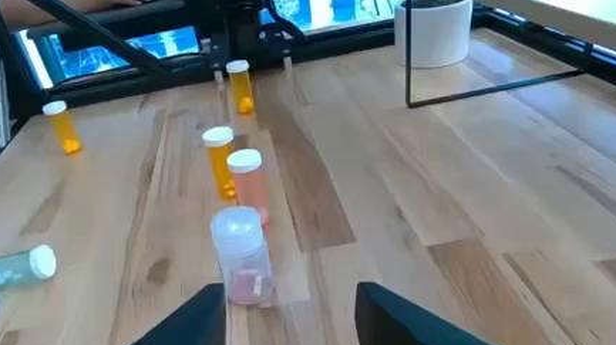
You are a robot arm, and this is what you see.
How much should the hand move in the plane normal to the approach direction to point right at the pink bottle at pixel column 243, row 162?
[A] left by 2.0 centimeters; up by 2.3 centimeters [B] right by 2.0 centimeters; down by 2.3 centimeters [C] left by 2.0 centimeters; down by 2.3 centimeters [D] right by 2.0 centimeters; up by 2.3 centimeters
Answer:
[C] left by 2.0 centimeters; down by 2.3 centimeters
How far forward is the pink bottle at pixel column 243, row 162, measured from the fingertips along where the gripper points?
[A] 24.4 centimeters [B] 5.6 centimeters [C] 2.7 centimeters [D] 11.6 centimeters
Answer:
[A] 24.4 centimeters
